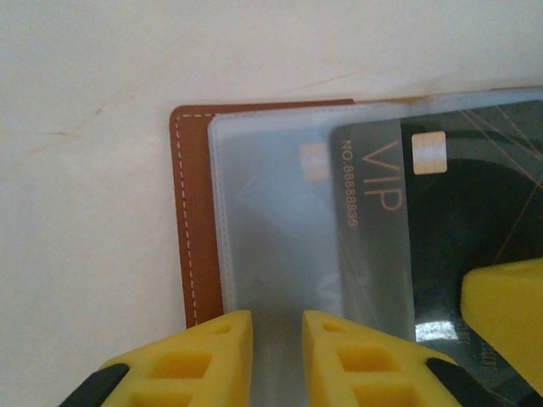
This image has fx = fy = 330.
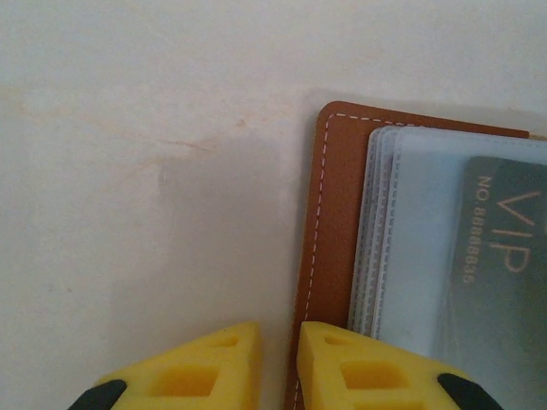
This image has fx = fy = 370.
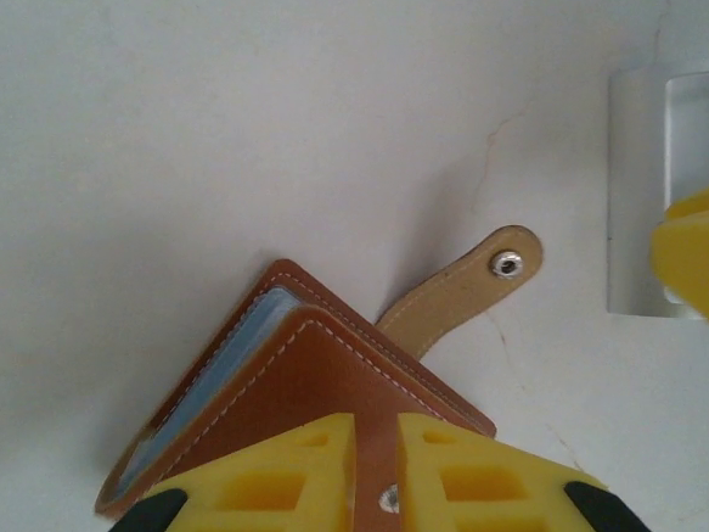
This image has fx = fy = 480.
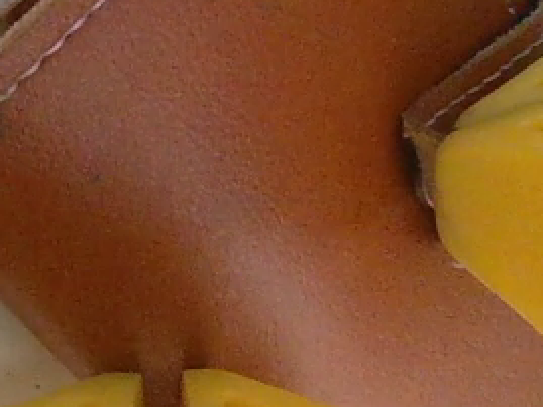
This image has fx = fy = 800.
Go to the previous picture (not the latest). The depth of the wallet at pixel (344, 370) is 10.1 cm.
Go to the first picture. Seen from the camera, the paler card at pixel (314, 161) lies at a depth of 10.7 cm.
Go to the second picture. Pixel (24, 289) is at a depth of 8.4 cm.
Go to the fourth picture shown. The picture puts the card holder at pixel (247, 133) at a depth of 8.7 cm.
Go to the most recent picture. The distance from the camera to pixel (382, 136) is 9.9 cm.
